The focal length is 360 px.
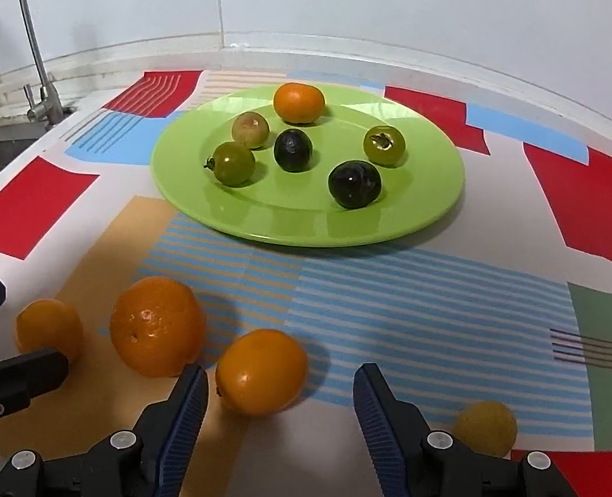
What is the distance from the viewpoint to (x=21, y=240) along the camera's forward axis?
190 millimetres

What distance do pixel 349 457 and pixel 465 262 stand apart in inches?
4.95

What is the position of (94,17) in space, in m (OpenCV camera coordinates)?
(-0.274, -0.321, 0.341)

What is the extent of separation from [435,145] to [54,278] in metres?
0.273

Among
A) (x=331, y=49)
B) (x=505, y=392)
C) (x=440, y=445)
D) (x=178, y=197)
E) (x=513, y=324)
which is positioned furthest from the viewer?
(x=331, y=49)

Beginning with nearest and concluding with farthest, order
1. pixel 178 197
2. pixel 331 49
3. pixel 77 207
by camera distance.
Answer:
pixel 178 197, pixel 77 207, pixel 331 49

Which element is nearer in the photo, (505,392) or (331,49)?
(505,392)

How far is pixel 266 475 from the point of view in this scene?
110mm

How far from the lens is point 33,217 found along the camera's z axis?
206 millimetres

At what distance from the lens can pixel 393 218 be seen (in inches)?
7.34

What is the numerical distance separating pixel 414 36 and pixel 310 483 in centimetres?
37.9

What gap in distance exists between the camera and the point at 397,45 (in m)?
0.319

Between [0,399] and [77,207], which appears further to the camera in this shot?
[77,207]

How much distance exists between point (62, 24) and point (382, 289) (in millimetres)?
551

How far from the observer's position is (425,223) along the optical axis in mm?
180

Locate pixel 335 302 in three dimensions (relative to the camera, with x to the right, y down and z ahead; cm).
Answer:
(1.4, 2.5, 16.7)

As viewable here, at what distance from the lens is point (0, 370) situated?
0.081 m

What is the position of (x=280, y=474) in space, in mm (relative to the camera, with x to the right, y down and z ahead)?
(-8, 82, 110)

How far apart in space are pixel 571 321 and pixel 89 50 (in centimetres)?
60.2

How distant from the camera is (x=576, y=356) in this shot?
0.146 metres

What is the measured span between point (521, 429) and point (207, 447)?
134 millimetres

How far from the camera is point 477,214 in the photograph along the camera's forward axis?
22.1cm

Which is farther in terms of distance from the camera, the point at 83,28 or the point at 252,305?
the point at 83,28
